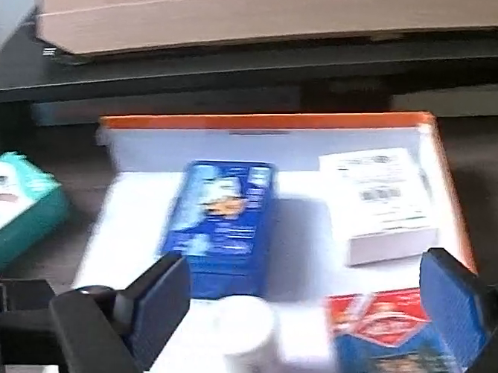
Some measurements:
Operator: Based on the photo, is the blue box at <223, 228> narrow enough to grip with fingers that open to 3 centimetres? Yes or no?
Robot: no
Operator: The blue box at <223, 228> remains still. In the picture, must the small white bottle travel down or up to get to it?
Robot: up
Operator: Quick one: is the small white bottle farther from the lens than the black monitor stand at <286, 72>, or closer?
Robot: closer
Operator: From the blue box at <223, 228>, in which camera directions and by how much does the black monitor stand at <286, 72> lie? Left/right, up/down, forward/back please. Use cm.
Robot: right by 3.4, up by 9.5, forward by 6.8
Operator: Left or right: which way does the red-and-blue packet travel to reach the blue box at <223, 228> in this shot?
Robot: left
Operator: Looking at this image, is the white labelled box at <383, 206> placed to the right or the left of the blue box at <223, 228>?
Robot: right
Operator: The red-and-blue packet is where the small white bottle has to end up. Which way does it move, left or right?
Robot: right
